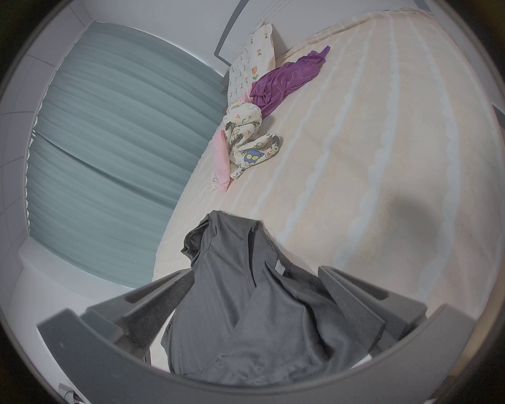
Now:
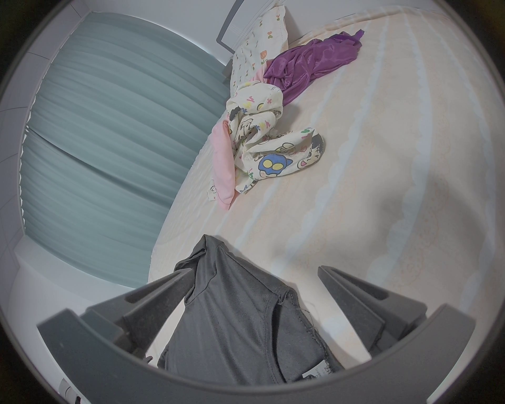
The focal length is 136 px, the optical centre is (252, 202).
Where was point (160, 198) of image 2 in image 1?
[164, 200]
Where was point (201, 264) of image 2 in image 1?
[205, 234]
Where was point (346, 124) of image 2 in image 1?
[295, 127]
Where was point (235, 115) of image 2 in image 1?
[229, 127]
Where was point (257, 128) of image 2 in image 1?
[242, 134]
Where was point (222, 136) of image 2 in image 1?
[221, 140]
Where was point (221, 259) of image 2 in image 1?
[220, 221]
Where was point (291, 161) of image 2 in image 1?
[263, 153]
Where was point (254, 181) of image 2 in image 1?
[242, 170]
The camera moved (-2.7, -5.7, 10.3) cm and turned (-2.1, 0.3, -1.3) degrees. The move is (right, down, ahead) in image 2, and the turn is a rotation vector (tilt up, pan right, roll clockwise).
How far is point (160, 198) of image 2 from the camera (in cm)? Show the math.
Match in image 1: (164, 200)
Lens distortion: too large to triangulate
Estimated depth ≈ 132.2 cm
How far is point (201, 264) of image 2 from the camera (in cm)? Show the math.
Match in image 1: (205, 234)
Lens distortion: too large to triangulate
Estimated depth ≈ 24.6 cm
